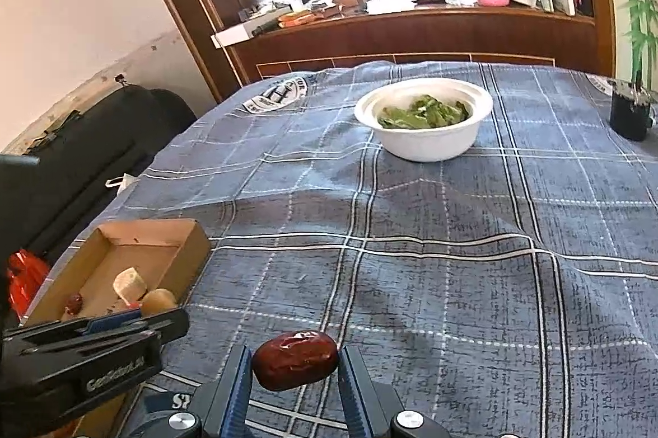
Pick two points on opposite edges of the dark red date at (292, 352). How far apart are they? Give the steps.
Real size ≈ 1.9 cm
Edges: (287, 333), (301, 385)
Size in the image = √((301 − 287)² + (385 − 333)²) = 54 px
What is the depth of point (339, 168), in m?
0.370
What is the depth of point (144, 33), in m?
1.258
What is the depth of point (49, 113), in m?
1.091
